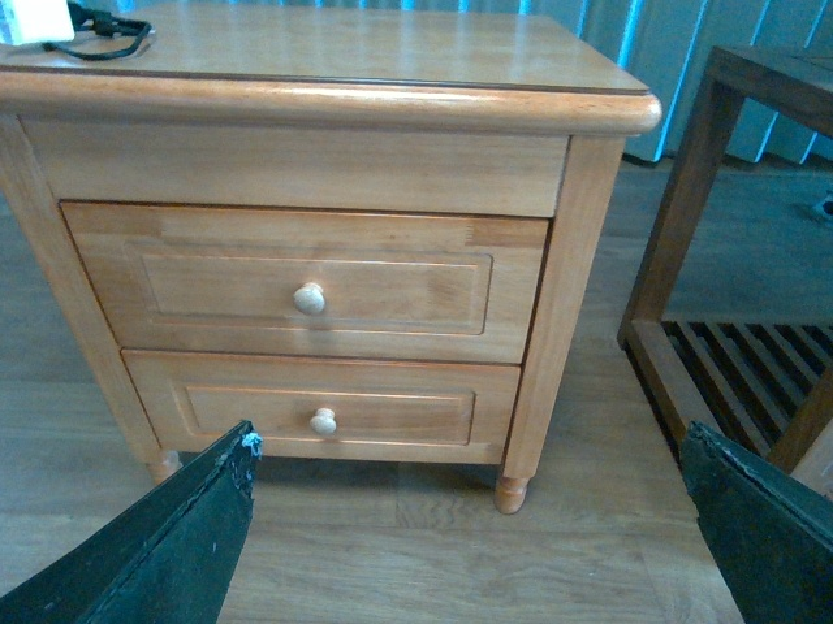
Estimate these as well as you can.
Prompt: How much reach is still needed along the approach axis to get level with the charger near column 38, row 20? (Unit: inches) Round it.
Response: 13 in

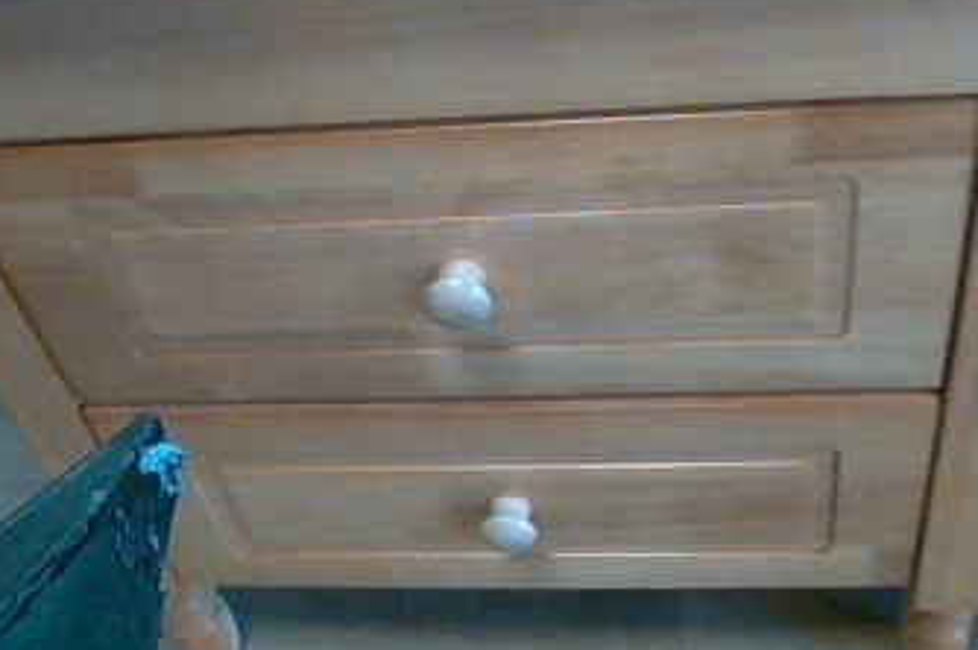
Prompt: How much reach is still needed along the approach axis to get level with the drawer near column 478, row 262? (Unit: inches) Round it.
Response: 11 in

